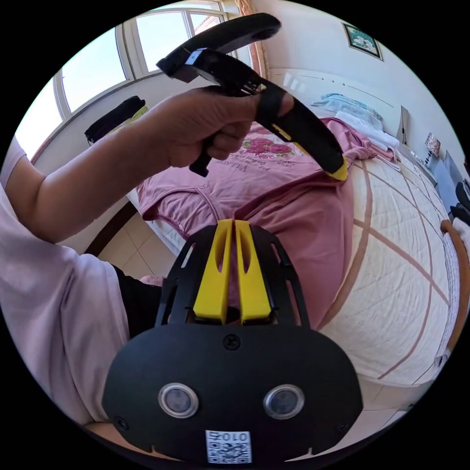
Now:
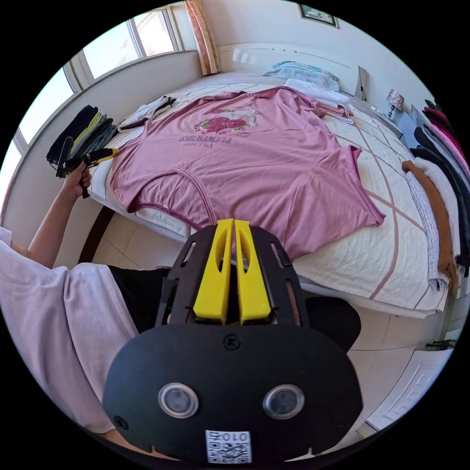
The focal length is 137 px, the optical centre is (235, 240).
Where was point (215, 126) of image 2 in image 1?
[256, 147]
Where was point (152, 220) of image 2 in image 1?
[167, 235]
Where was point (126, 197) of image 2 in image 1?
[145, 202]
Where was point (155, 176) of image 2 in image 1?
[177, 189]
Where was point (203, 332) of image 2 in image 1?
on the gripper
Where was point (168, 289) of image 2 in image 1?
on the gripper
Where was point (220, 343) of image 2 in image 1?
on the gripper
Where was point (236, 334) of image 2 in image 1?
on the gripper
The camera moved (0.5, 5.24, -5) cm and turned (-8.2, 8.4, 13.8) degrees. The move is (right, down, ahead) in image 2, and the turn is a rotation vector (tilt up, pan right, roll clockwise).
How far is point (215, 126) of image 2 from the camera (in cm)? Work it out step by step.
In image 1: (256, 147)
Lens distortion: too large to triangulate
Depth by eye ≈ 34.4 cm
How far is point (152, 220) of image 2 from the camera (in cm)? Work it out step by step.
In image 1: (167, 235)
Lens distortion: too large to triangulate
Depth by eye ≈ 36.9 cm
